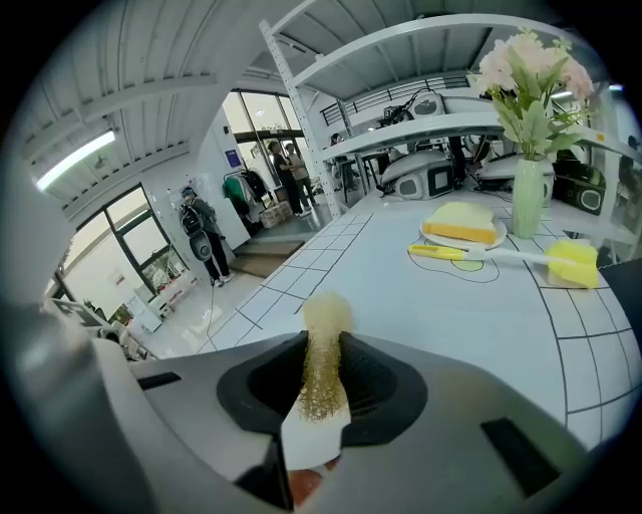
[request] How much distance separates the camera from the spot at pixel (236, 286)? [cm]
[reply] 209.1 cm
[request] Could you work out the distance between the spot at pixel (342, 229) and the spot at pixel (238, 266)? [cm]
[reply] 256.1 cm
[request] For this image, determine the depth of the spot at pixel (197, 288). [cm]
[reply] 250.5 cm
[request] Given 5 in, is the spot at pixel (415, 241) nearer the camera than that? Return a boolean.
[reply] false
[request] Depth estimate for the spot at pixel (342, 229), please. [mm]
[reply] 400 mm
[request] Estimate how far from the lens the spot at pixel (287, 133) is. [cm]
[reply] 407.5 cm
